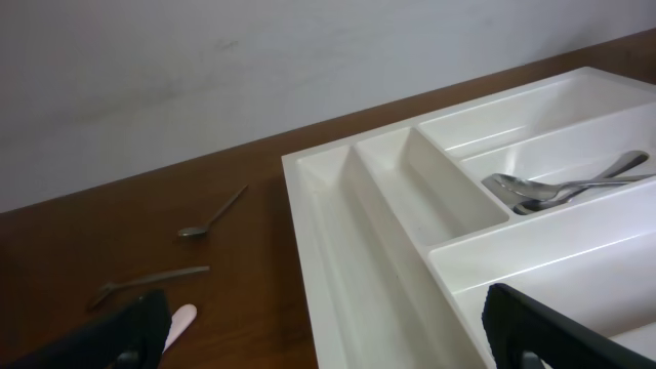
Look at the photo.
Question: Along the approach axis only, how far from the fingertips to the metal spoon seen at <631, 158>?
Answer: 26.4 cm.

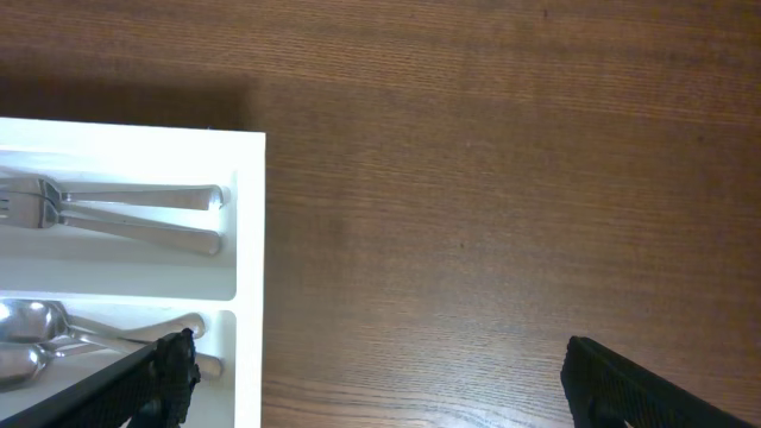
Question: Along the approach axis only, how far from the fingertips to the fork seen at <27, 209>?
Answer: 20.1 cm.

